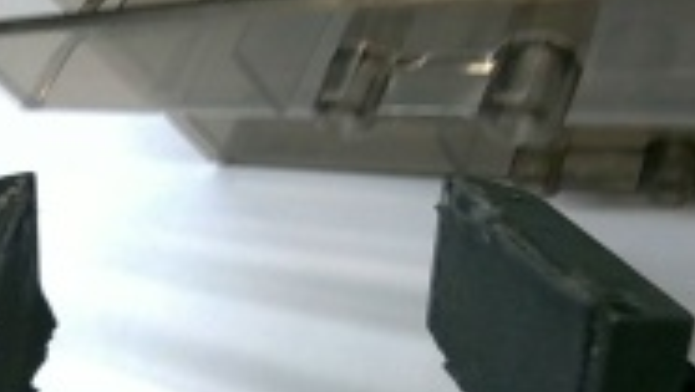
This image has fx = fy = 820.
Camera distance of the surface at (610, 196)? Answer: 19.2cm
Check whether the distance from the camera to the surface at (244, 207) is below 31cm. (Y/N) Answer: Y
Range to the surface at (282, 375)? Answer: 20.3cm
